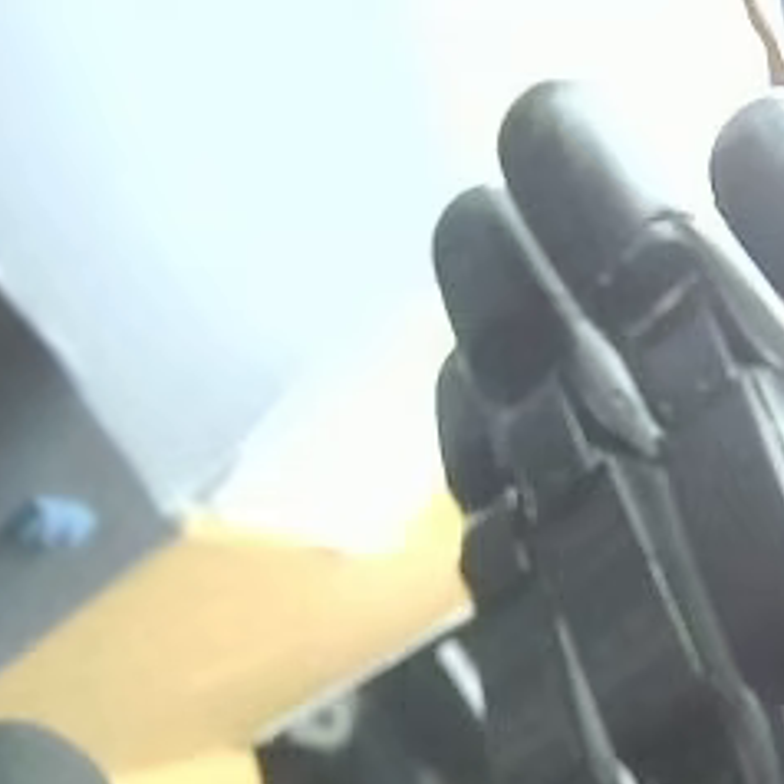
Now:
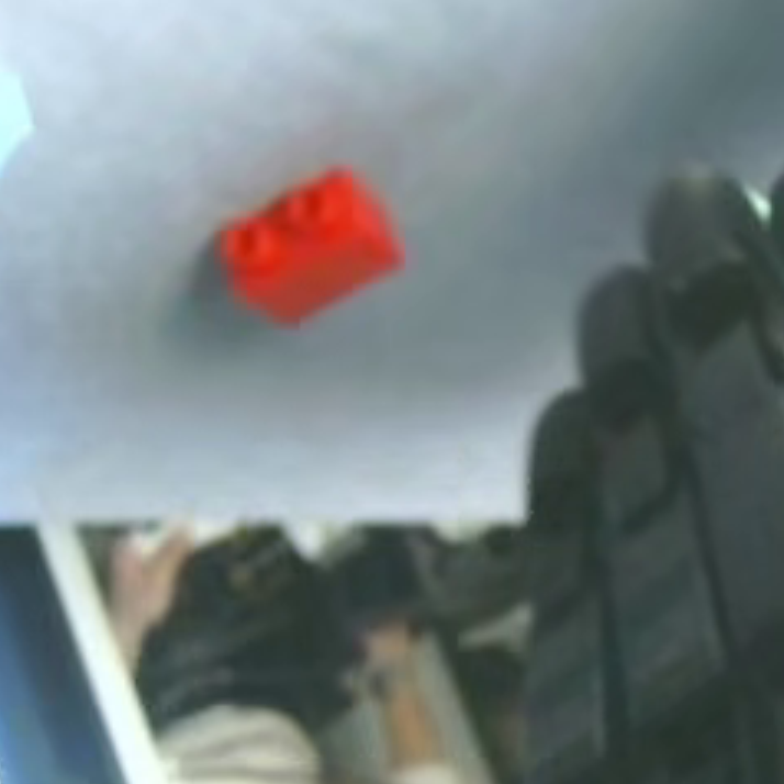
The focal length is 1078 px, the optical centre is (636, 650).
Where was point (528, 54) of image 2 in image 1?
out of view
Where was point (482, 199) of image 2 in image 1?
out of view
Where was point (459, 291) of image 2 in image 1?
out of view
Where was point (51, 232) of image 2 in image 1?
out of view
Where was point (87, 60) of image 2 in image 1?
out of view
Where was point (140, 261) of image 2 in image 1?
out of view
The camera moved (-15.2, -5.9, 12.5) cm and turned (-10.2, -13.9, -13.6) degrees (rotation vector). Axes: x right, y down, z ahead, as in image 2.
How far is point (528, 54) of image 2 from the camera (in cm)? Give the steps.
Same point in image 1: out of view, so can't triangulate
Depth ≈ 20.9 cm
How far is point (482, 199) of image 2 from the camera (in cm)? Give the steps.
Same point in image 1: out of view, so can't triangulate
Depth ≈ 24.8 cm
